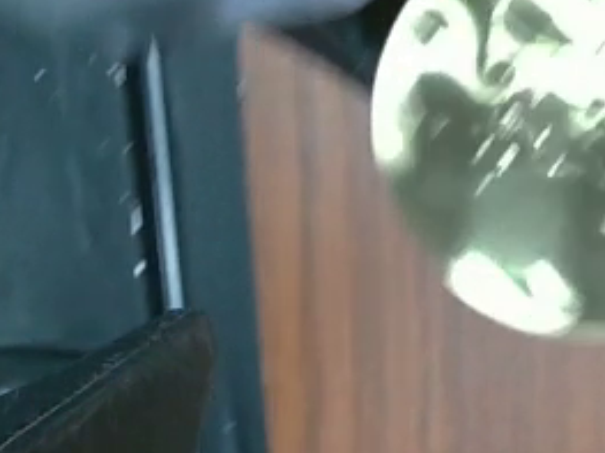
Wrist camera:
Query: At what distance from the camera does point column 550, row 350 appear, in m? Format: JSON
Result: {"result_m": 0.257}
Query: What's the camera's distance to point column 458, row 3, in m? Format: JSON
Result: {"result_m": 0.164}
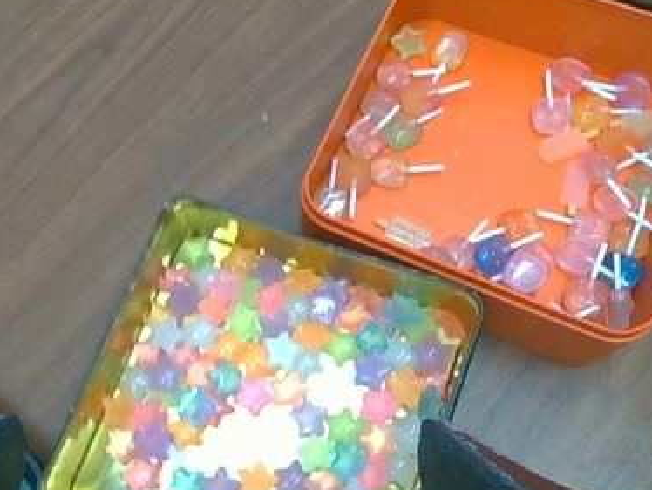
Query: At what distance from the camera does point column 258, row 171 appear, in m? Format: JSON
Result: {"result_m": 0.418}
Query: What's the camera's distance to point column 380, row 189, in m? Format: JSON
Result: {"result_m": 0.413}
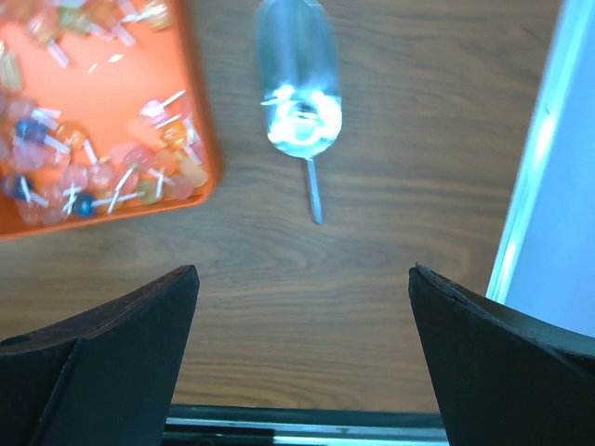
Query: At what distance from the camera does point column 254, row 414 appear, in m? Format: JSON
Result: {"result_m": 0.425}
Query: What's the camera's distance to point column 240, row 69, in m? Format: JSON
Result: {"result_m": 0.307}
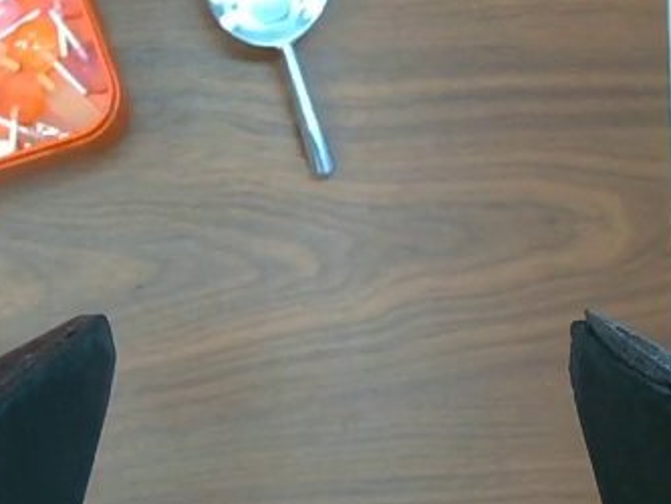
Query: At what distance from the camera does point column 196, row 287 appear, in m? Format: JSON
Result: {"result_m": 0.385}
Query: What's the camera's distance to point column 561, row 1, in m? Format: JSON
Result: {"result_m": 0.409}
